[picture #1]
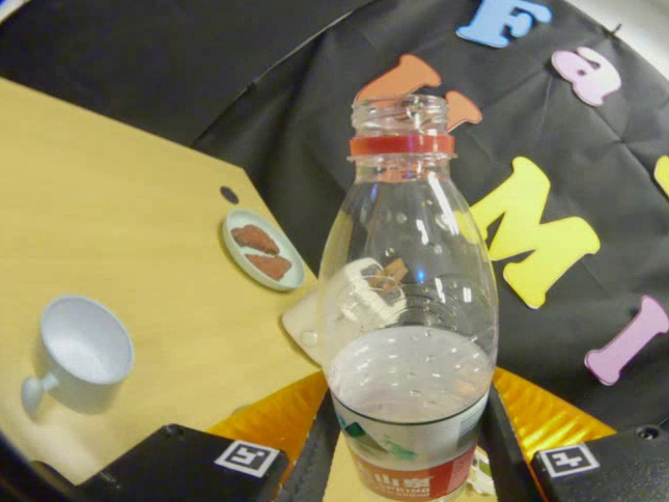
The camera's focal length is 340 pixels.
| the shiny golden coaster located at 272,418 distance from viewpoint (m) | 0.103 |
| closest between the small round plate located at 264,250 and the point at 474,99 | small round plate located at 264,250 |
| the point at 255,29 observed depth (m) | 0.811 |
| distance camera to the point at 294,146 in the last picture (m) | 0.932 |
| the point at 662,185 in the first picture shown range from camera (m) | 0.644 |
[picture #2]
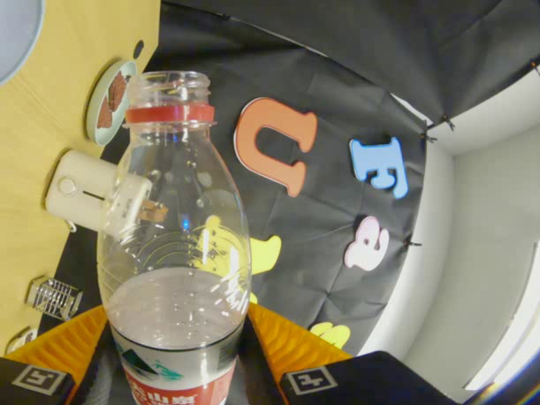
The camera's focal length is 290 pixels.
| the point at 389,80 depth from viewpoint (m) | 1.160 |
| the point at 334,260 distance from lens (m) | 1.127 |
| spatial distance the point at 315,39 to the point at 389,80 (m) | 0.432 |
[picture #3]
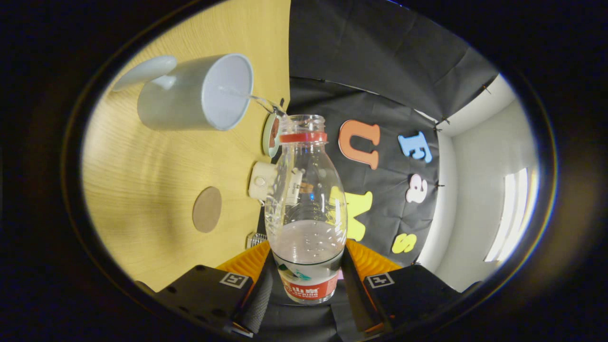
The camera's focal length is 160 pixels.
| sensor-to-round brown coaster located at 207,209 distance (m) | 0.264 |
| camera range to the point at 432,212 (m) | 1.076 |
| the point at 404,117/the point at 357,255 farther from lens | point at 404,117 |
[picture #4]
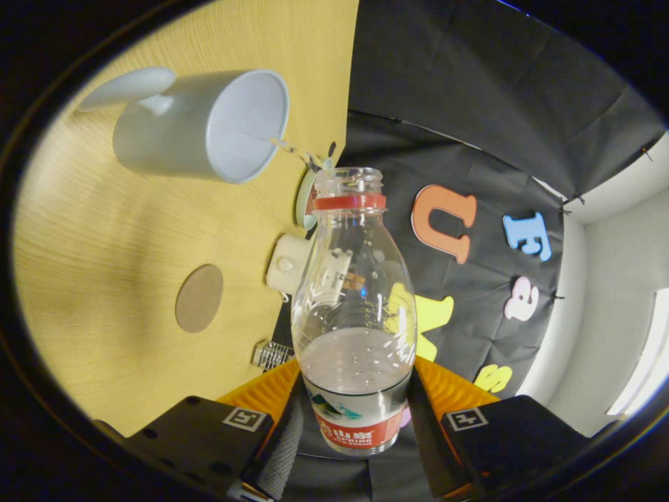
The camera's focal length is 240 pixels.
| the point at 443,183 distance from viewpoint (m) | 0.908 |
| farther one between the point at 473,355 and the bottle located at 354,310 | point at 473,355 |
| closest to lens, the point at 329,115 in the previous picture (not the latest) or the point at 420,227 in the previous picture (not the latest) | point at 329,115 in the previous picture (not the latest) |
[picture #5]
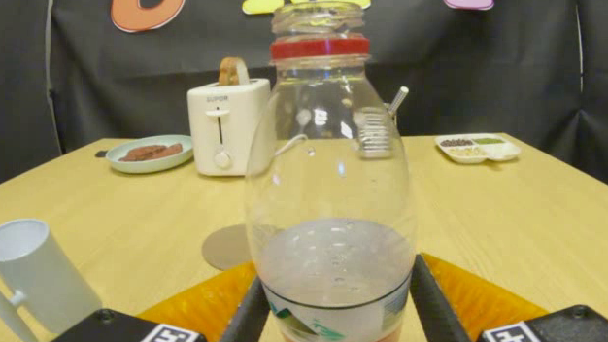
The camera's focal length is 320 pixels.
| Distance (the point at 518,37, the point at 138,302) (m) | 1.053 |
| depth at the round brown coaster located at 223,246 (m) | 0.321 |
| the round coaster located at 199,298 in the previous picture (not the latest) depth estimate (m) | 0.285 |
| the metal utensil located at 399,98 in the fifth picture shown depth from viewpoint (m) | 0.502 |
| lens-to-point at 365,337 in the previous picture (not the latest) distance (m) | 0.088 |
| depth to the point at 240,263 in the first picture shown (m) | 0.597 |
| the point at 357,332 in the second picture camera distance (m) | 1.259 |
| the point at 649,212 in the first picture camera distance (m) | 0.656 |
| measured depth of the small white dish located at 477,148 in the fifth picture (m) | 0.535 |
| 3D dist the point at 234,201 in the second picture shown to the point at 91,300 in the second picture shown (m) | 0.807 |
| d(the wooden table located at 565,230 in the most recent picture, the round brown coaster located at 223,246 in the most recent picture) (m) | 0.380 |
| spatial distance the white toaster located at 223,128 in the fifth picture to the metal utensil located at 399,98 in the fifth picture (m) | 0.294 |
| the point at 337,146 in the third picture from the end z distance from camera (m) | 0.878 |
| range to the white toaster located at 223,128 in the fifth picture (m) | 0.487 |
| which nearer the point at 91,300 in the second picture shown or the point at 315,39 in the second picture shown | point at 91,300 in the second picture shown |
